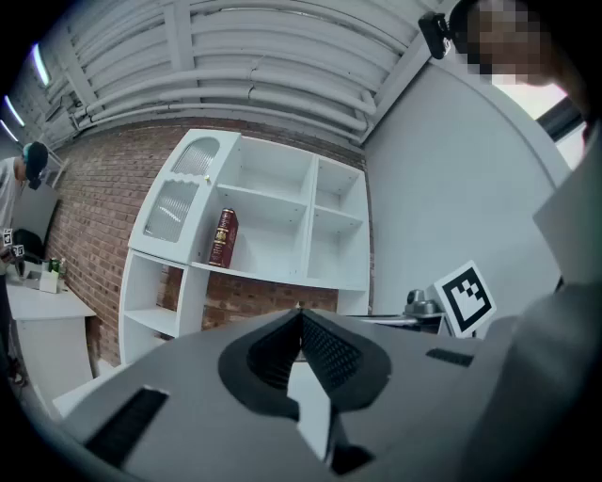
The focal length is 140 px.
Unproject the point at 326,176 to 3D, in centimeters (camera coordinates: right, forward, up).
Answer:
(15.4, 78.7, 37.7)

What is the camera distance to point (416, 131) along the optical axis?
0.667 metres

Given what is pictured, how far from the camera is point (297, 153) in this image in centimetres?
67.5

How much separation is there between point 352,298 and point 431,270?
1.432ft

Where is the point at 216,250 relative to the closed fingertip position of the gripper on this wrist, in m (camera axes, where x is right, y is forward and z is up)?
(-0.302, 0.347, 0.017)

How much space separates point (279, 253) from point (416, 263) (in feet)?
2.470

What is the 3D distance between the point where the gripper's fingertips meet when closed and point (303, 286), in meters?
0.709

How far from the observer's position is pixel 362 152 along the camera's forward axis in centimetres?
129.2

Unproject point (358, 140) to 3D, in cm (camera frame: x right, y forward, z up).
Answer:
(53.3, 109.3, 91.6)

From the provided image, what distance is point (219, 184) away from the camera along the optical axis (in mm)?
504

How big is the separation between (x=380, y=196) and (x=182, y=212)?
1.238 metres

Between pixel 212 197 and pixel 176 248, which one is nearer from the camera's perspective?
pixel 176 248

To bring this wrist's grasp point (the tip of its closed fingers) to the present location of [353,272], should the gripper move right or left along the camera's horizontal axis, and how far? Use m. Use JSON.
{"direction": "right", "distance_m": 0.246}

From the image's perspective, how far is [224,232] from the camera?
1.582 feet

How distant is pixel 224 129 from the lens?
0.951 meters

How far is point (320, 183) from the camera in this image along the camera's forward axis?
84.6 centimetres

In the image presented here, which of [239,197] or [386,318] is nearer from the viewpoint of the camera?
[386,318]

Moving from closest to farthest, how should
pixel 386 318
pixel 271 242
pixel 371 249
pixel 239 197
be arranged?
pixel 386 318, pixel 239 197, pixel 271 242, pixel 371 249

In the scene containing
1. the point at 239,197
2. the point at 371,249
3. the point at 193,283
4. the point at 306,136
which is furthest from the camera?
the point at 306,136

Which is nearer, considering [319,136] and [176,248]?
[176,248]

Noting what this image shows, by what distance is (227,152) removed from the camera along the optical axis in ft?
1.740

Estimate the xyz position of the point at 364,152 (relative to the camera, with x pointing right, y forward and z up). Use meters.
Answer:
(0.669, 1.281, 0.920)

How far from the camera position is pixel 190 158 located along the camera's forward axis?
493 mm

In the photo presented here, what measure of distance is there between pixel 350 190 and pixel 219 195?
71.2 cm

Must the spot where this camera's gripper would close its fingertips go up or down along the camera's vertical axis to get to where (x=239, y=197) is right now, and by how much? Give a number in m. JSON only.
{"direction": "up", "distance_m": 0.239}

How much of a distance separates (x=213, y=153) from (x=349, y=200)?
76.0cm

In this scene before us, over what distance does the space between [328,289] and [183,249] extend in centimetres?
75.1
